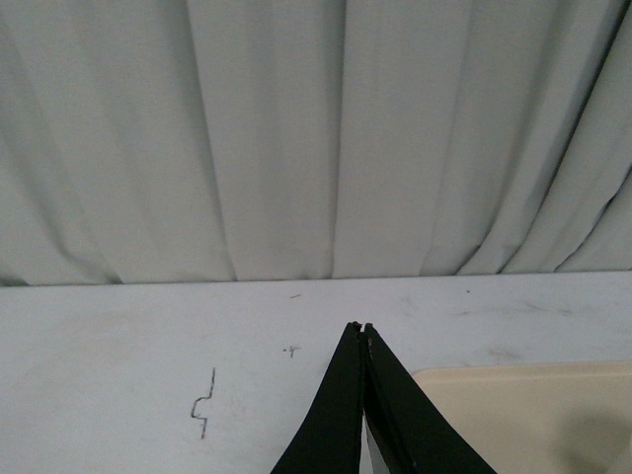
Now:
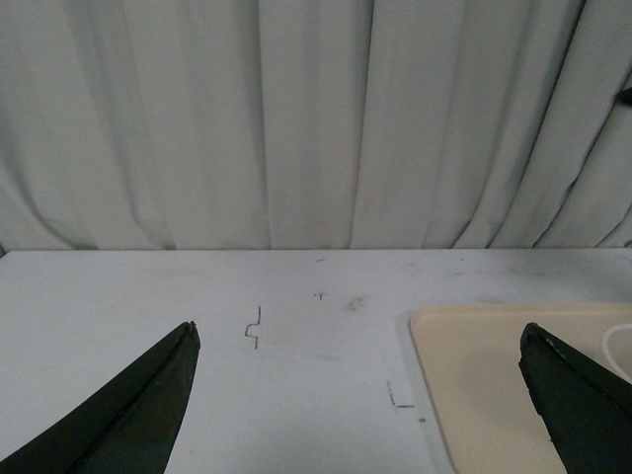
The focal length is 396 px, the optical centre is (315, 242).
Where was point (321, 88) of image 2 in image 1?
[280, 88]
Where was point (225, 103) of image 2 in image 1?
[153, 110]
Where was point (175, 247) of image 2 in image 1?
[120, 280]
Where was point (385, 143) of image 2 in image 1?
[370, 158]
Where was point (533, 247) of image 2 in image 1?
[556, 271]
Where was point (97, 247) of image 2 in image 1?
[25, 282]
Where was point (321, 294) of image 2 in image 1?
[293, 349]
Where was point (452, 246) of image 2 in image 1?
[457, 272]
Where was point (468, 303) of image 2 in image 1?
[477, 359]
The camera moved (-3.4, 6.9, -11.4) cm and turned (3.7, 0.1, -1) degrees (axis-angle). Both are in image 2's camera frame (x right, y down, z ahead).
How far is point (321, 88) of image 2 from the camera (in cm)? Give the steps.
Match in image 1: (280, 88)
Lens distortion: small
Corrected for the turn = (280, 88) rotated by (-3.7, -0.1, 1) degrees = (283, 116)
Disparity in x = 283 − 321 = -38 px
Pixels from centre = 283 − 315 = -32 px
Depth = (focal length × move right − pixels from centre × move ahead) ÷ disparity = (396 × (-3.4) − (-32) × (-11.4)) ÷ (-38) = (-1346.4 − 364.8) ÷ (-38) = -1711.2 ÷ (-38) = 45.0 cm
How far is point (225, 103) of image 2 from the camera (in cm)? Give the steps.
Match in image 1: (153, 110)
Lens distortion: small
Corrected for the turn = (153, 110) rotated by (-3.7, -0.1, 1) degrees = (157, 135)
Disparity in x = 157 − 225 = -68 px
Pixels from centre = 157 − 315 = -158 px
Depth = (focal length × move right − pixels from centre × move ahead) ÷ disparity = (396 × (-3.4) − (-158) × (-11.4)) ÷ (-68) = (-1346.4 − 1801.2) ÷ (-68) = -3147.6 ÷ (-68) = 46.3 cm
